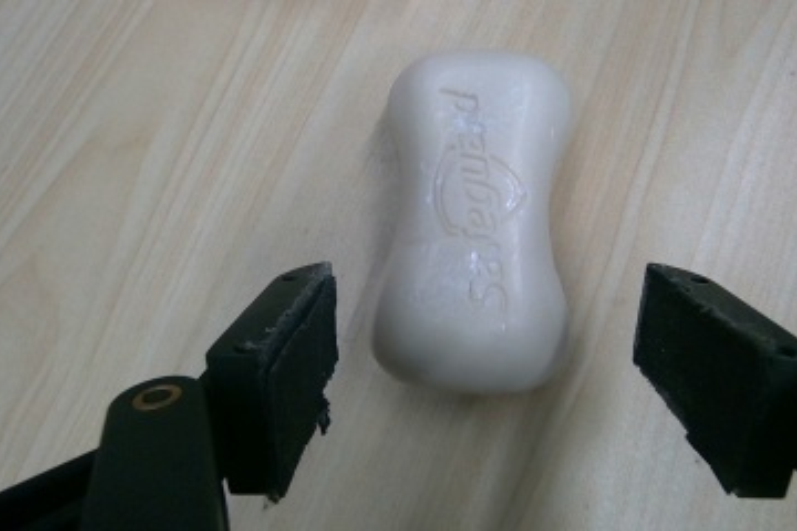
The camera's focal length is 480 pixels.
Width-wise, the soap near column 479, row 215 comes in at 41 mm.
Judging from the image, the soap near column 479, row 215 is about 89 mm long.
